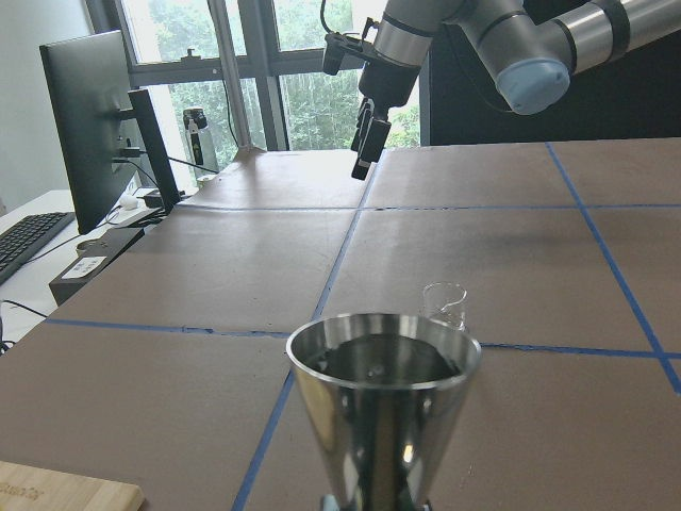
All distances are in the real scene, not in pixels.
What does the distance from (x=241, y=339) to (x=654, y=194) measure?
77.4cm

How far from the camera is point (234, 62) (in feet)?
4.21

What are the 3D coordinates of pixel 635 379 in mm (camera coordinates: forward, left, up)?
(508, -303, -125)

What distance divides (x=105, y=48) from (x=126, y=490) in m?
0.90

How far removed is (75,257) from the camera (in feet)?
3.70

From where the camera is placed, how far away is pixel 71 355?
63.7cm

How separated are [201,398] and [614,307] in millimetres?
508

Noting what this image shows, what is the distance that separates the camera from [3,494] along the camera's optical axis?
1.428 ft

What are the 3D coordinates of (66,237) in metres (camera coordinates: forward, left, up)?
(1.233, 0.685, 0.051)

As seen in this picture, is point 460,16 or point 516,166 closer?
point 460,16

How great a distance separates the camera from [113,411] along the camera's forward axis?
541 mm

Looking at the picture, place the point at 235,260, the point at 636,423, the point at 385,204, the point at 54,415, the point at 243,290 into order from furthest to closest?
the point at 385,204 → the point at 235,260 → the point at 243,290 → the point at 54,415 → the point at 636,423

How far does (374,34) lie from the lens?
65.2 centimetres

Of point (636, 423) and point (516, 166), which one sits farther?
point (516, 166)

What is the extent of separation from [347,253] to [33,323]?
1.934 ft

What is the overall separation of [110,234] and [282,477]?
0.80 m

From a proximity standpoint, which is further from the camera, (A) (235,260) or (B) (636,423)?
(A) (235,260)

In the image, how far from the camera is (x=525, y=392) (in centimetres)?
50.8

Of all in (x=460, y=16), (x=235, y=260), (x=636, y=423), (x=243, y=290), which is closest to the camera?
(x=636, y=423)

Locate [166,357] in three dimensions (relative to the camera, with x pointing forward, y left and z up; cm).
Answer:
(61.5, 21.7, -12.3)

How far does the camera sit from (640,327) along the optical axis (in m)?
0.58

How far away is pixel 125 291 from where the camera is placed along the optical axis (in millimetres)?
772

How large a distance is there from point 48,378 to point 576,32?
2.561 ft
